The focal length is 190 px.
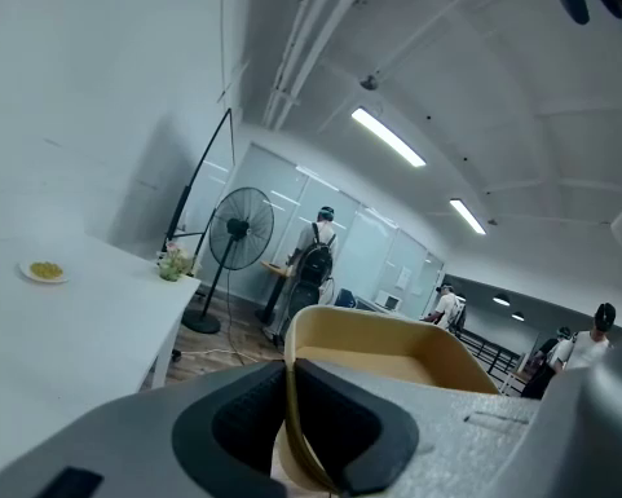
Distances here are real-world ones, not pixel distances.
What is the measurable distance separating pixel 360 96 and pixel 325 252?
251.9cm

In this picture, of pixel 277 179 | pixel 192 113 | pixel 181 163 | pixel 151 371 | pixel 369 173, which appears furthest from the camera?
pixel 369 173

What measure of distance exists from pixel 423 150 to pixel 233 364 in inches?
167.49

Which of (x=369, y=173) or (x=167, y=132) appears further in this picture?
(x=369, y=173)

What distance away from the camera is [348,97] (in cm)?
219.7

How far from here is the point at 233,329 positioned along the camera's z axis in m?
2.007

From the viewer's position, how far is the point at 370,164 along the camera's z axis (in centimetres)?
388.6

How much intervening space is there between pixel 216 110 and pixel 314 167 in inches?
83.17

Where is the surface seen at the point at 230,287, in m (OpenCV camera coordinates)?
(-1.371, 0.662, 3.133)

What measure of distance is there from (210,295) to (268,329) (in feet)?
2.707

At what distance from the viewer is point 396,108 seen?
8.484 feet

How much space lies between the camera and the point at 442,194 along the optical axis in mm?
4153

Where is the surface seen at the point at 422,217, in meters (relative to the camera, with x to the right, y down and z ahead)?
(2.752, -0.787, 4.561)

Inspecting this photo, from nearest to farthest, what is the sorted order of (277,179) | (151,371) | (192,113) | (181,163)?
(151,371)
(192,113)
(181,163)
(277,179)

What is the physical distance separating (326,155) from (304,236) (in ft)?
6.869

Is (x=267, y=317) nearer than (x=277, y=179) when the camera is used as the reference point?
Yes

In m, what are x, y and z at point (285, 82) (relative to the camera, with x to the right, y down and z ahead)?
(-0.264, -2.005, 1.953)

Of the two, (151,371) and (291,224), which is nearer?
(151,371)

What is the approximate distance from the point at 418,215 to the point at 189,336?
5055mm

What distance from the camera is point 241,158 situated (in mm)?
2992

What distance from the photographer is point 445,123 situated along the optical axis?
268.1cm

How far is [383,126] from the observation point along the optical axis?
7.547 feet

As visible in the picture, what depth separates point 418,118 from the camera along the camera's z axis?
2.760m
